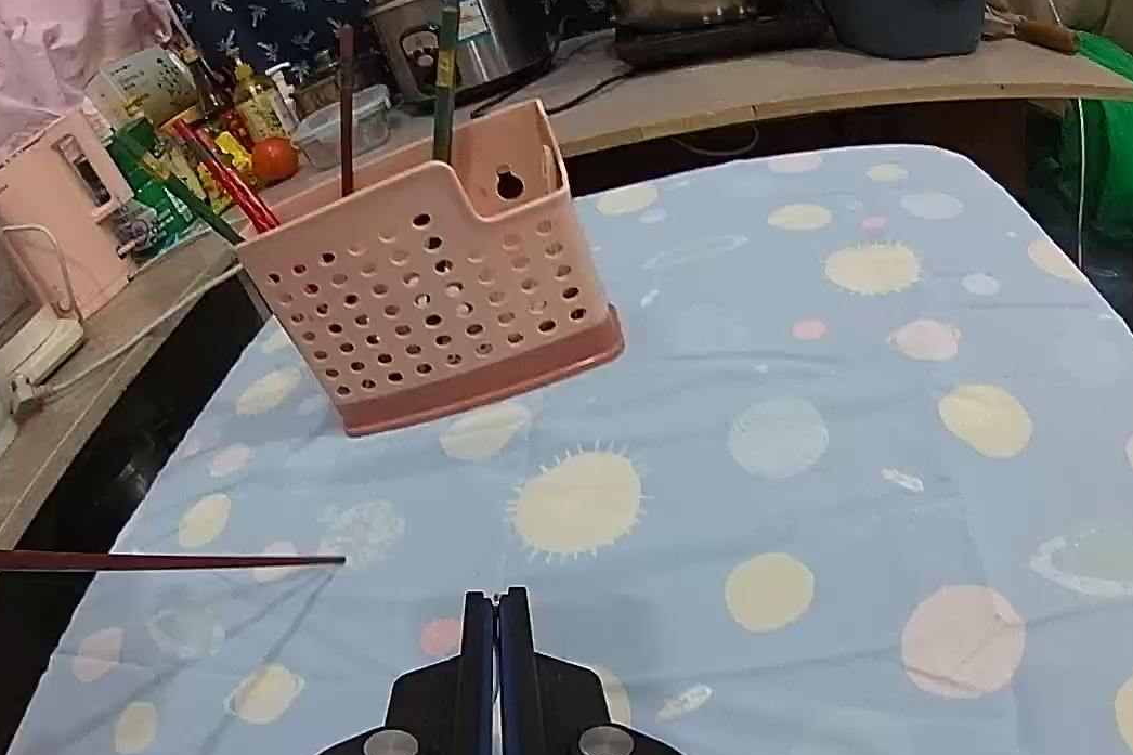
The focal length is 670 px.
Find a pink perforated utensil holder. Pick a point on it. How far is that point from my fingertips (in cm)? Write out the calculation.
Where the fingertips would meet: at (501, 634), depth ≈ 12.9 cm
Pink perforated utensil holder: at (446, 294), depth ≈ 35.7 cm
Ahead = object depth − fingertip depth = 35.7 − 12.9 = 22.8 cm
Right of the fingertips ≈ -2.8 cm
Down from the fingertips ≈ -12.0 cm
Straight-line distance = √(ahead² + right² + down²) = √(22.8² + (-2.8)² + (-12.0)²) = 25.9 cm
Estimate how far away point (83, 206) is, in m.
0.698
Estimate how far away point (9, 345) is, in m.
0.600
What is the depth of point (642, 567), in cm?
27.3
